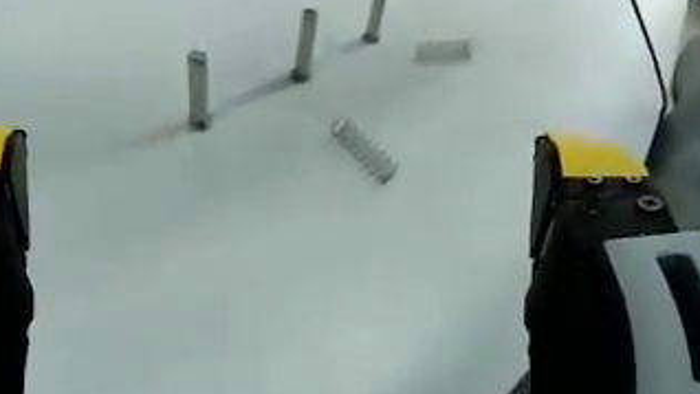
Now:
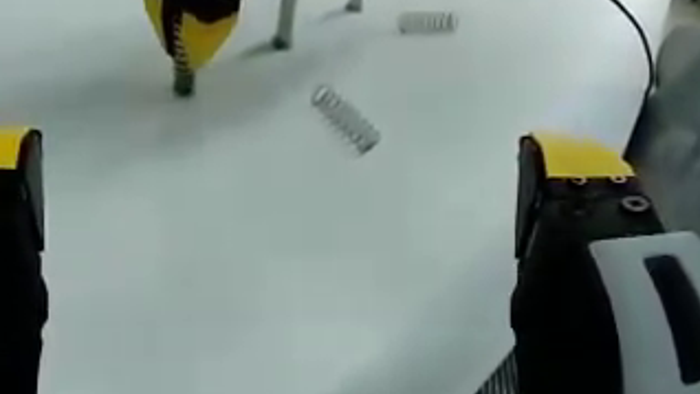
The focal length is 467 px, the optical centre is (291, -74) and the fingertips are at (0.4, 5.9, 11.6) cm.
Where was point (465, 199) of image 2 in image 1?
[479, 231]
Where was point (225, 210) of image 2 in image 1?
[245, 241]
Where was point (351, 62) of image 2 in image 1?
[369, 93]
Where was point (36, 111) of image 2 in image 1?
[55, 141]
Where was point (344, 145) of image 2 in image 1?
[363, 177]
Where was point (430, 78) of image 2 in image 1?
[447, 106]
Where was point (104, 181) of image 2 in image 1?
[118, 208]
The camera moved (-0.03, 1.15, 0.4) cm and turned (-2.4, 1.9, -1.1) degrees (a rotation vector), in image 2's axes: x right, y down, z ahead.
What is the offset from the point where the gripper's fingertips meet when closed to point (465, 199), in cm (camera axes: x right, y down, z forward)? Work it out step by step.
Same point in image 1: (479, 231)
Lens distortion: too large to triangulate
Estimated depth ≈ 22.2 cm
Right of the camera ≈ 10.0 cm
Down from the camera ≈ 15.7 cm
From the fingertips = (right, down, depth) − fingertips = (10.0, 15.7, 22.2) − (0.4, 5.9, 11.6) = (9.6, 9.8, 10.6) cm
Would the fingertips close on that exact spot? no
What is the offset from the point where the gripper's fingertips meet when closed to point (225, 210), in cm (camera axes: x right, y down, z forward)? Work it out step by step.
Same point in image 1: (245, 241)
Lens distortion: too large to triangulate
Estimated depth ≈ 20.7 cm
Right of the camera ≈ -3.4 cm
Down from the camera ≈ 14.6 cm
From the fingertips = (right, down, depth) − fingertips = (-3.4, 14.6, 20.7) − (0.4, 5.9, 11.6) = (-3.8, 8.7, 9.1) cm
Would the fingertips close on that exact spot? no
